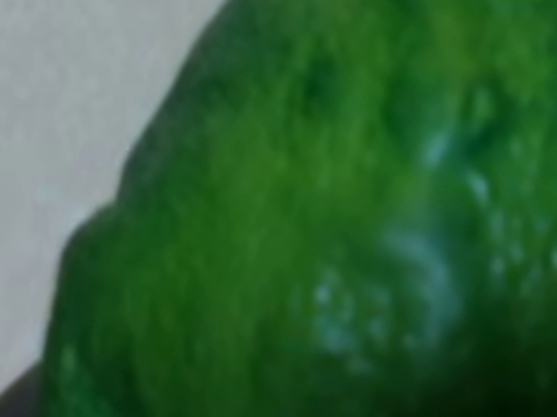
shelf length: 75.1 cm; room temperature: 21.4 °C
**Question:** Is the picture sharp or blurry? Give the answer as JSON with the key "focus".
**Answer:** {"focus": "blurry"}

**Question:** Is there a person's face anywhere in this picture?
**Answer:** No, there isn't.

**Question:** Can you estimate how far the point at (79, 66) is from the dimpled green fruit at (464, 246) (inches)? A rough figure will do. Leave out the unit.
**Answer:** 7

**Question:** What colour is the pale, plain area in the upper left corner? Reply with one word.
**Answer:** Grey

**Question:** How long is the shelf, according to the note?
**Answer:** 75.1 cm

